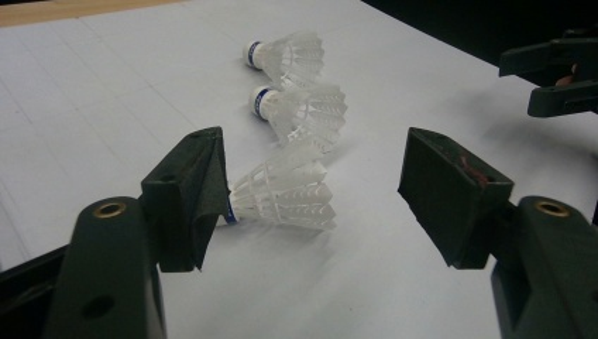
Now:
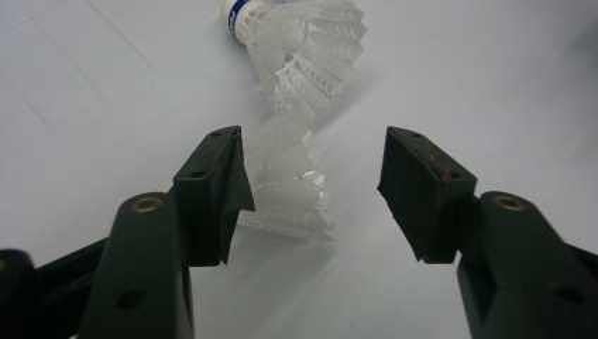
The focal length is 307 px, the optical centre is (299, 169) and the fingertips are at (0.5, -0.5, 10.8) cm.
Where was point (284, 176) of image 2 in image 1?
[296, 184]
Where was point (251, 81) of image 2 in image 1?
[268, 140]
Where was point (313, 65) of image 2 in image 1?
[311, 133]
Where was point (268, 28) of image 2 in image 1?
[280, 109]
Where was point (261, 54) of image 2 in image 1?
[277, 125]
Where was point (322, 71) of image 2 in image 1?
[317, 136]
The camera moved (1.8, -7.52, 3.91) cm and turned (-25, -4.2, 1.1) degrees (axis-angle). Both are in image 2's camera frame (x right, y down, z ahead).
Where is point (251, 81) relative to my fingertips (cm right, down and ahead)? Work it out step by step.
Same point in image 1: (268, 140)
Lens distortion: small
With the camera's turn undone = (268, 140) rotated by (25, 4.2, -1.1) degrees = (286, -10)
Shift in y = -10 - 81 = -91 px
Pixels from centre = -10 - 169 = -179 px
Depth = (focal length · move down - pixels from centre · move ahead) / shift = (307 · (-7.52) - (-179) · 3.91) / (-91) = (-2308.64 - (-699.89)) / (-91) = -1608.75 / (-91) = 17.7 cm
Right of the camera = (x - centre x) · depth / focal length = (251 - 299) · 17.7 / 307 = -2.8 cm
Down from the camera = (y - centre y) · depth / focal length = (81 - 169) · 17.7 / 307 = -5.1 cm
From the fingertips = (right, down, depth) - fingertips = (-2.8, -5.1, 17.7) - (0.5, -0.5, 10.8) = (-3.3, -4.6, 6.9) cm
Is that point where the fingertips would close? no
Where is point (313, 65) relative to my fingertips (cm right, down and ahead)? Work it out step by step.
Same point in image 1: (311, 133)
Lens distortion: small
With the camera's turn undone = (311, 133) rotated by (25, 4.2, -1.1) degrees = (336, -22)
Shift in y = -22 - 65 = -87 px
Pixels from centre = -22 - 169 = -191 px
Depth = (focal length · move down - pixels from centre · move ahead) / shift = (307 · (-7.52) - (-191) · 3.91) / (-87) = (-2308.64 - (-746.81)) / (-87) = -1561.83 / (-87) = 18.0 cm
Right of the camera = (x - centre x) · depth / focal length = (313 - 299) · 18.0 / 307 = 0.8 cm
Down from the camera = (y - centre y) · depth / focal length = (65 - 169) · 18.0 / 307 = -6.1 cm
From the fingertips = (right, down, depth) - fingertips = (0.8, -6.1, 18.0) - (0.5, -0.5, 10.8) = (0.3, -5.6, 7.2) cm
Is that point where the fingertips would close? no
